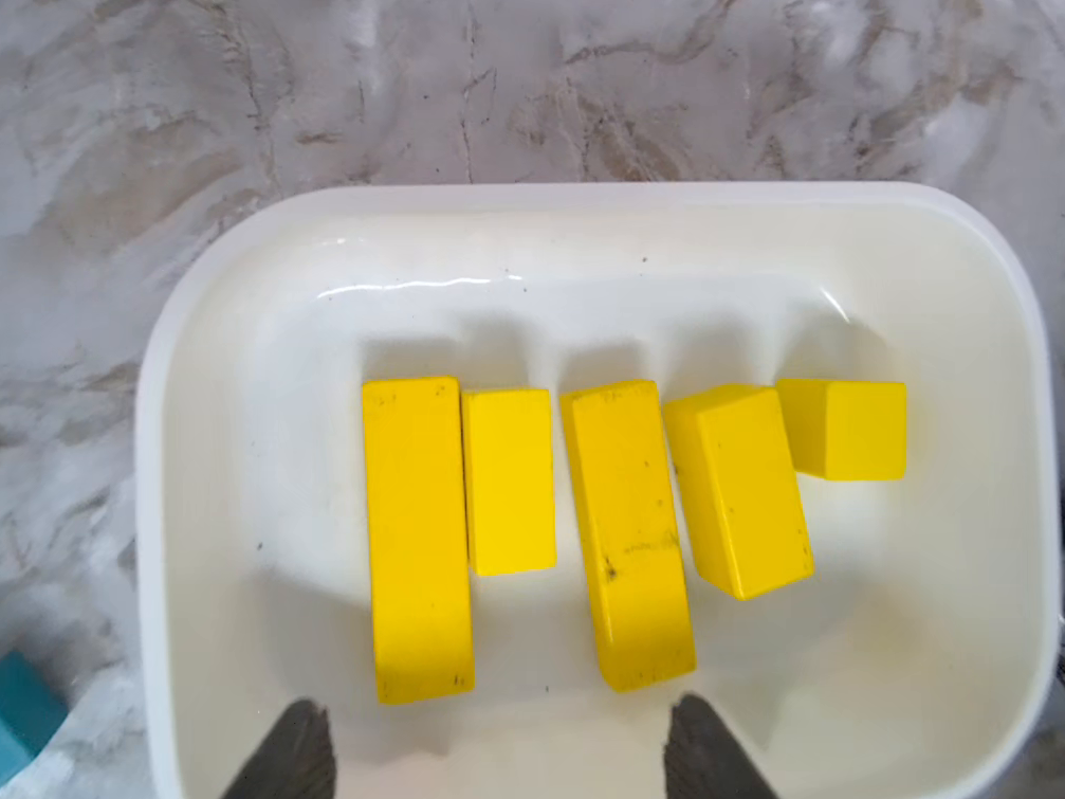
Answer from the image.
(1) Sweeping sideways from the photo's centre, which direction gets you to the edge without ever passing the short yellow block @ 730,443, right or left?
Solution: Left.
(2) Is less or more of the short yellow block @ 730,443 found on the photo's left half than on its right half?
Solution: Less.
